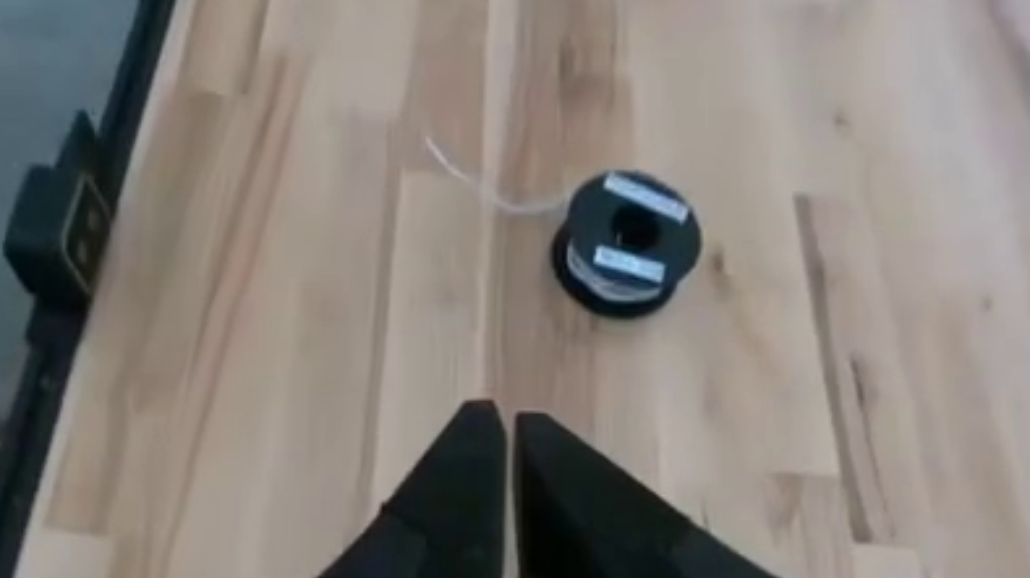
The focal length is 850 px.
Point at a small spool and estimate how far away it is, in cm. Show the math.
Location: (626, 241)
Endpoints: (585, 303), (663, 186)
Size in pixels = √((663 - 585)² + (303 - 186)²) = 141 px
Physical size ≈ 7.0 cm
Distance from the camera = focal length × physical size / size in pixels = 850 × 7.0 / 141 = 42.2 cm
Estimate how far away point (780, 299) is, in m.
0.44
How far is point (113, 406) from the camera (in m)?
0.38
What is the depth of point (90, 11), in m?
1.45
